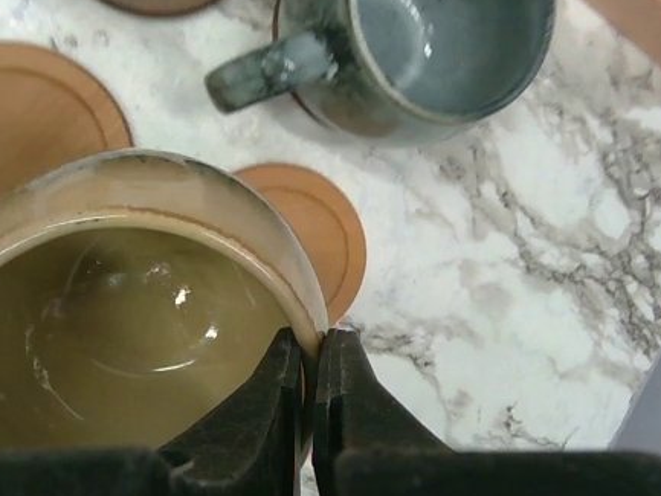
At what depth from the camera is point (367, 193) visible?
30.3 centimetres

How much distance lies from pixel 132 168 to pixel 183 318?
63 mm

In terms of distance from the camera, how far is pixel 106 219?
0.12 metres

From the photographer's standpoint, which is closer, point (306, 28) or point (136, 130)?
point (306, 28)

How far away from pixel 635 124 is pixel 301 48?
0.786 feet

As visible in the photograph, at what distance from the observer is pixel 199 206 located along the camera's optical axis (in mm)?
128

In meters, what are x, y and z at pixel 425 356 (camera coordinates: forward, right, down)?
(0.330, 0.052, 0.060)

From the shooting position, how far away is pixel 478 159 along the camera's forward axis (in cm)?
32.0

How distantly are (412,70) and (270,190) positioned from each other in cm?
8.7

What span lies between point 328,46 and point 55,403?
0.14m

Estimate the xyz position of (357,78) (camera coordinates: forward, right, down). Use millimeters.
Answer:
(203, 9, -57)

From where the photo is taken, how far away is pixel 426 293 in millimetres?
323

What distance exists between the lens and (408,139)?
23.1 cm

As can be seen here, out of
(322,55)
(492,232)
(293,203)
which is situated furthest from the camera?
(492,232)

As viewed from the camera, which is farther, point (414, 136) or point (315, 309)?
point (414, 136)

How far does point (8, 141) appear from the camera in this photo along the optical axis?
24.6 centimetres

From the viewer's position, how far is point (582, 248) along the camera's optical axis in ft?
1.15

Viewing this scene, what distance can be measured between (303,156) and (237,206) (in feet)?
0.51

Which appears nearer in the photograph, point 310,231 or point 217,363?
point 217,363

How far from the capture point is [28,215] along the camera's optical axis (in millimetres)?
119

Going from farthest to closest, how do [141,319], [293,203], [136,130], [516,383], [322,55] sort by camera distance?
1. [516,383]
2. [293,203]
3. [136,130]
4. [322,55]
5. [141,319]

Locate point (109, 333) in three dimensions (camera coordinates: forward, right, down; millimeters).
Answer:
(174, -64, 25)

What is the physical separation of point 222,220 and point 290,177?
159mm
